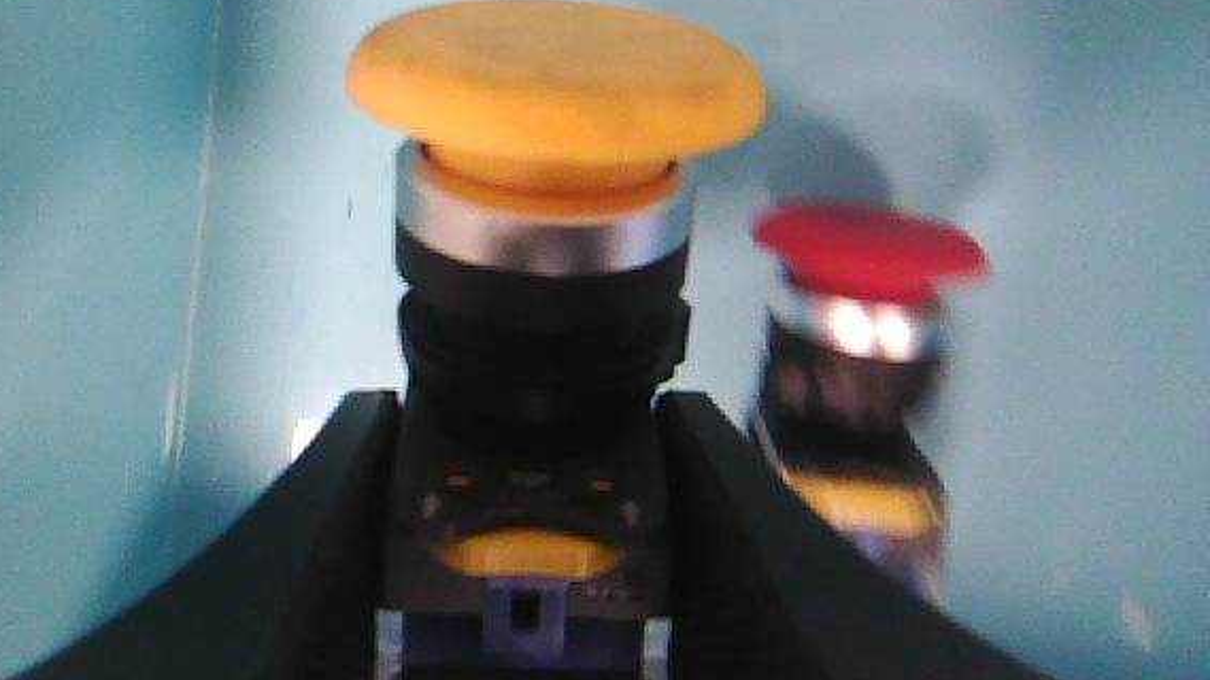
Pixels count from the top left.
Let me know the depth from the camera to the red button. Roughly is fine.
Along the camera's viewing axis, the red button is 16 cm out.
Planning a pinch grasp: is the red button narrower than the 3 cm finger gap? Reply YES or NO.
YES.
